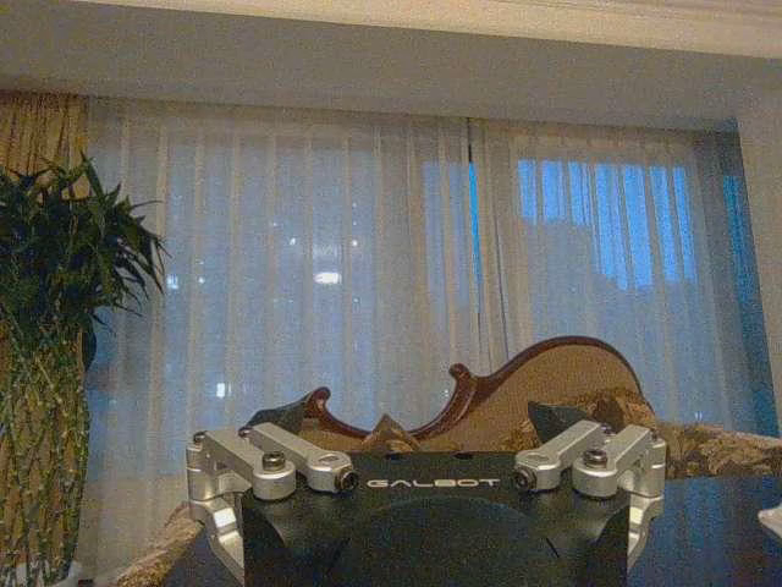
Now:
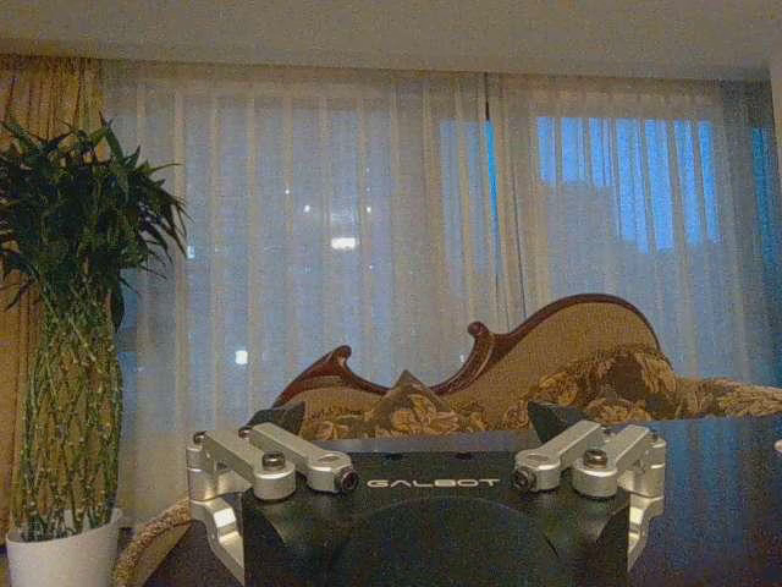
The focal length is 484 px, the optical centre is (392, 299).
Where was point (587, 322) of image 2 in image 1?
[568, 365]
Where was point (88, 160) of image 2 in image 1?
[66, 197]
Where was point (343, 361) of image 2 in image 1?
[323, 403]
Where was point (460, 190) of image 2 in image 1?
[442, 230]
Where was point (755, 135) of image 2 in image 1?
[727, 182]
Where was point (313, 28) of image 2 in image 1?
[299, 72]
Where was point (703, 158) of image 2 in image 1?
[678, 203]
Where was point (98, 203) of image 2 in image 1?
[73, 240]
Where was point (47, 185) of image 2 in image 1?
[21, 221]
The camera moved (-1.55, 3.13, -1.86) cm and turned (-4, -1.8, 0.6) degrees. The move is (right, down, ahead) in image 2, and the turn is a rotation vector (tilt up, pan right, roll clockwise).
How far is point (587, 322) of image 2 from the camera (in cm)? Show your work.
In image 1: (568, 365)
Lens distortion: small
Corrected for the turn = (568, 365) rotated by (4, 1.8, -0.6) degrees = (585, 330)
Shift in y = 330 - 322 = 8 px, too small to triangulate
Depth ≈ 203.0 cm
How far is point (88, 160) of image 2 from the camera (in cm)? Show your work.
In image 1: (66, 197)
Lens distortion: small
Corrected for the turn = (66, 197) rotated by (4, 1.8, -0.6) degrees = (81, 167)
Shift in x = 81 - 88 = -7 px, too small to triangulate
Depth ≈ 171.1 cm
